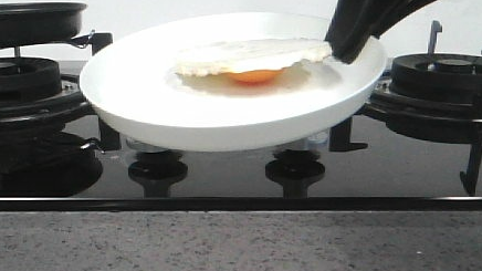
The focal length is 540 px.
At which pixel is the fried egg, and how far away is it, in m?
(248, 61), 0.303 m
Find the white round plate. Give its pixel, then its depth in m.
(129, 73), 0.378 m
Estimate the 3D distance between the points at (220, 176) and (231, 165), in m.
0.025
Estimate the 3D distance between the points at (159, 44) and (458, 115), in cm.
24.7
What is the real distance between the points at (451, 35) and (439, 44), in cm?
2.1
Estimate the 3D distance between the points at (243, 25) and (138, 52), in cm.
8.2
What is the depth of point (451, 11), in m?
0.756
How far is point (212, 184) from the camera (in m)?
0.860
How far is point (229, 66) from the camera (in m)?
0.305
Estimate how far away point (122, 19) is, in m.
0.768
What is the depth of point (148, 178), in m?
0.359
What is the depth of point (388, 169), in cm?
49.0
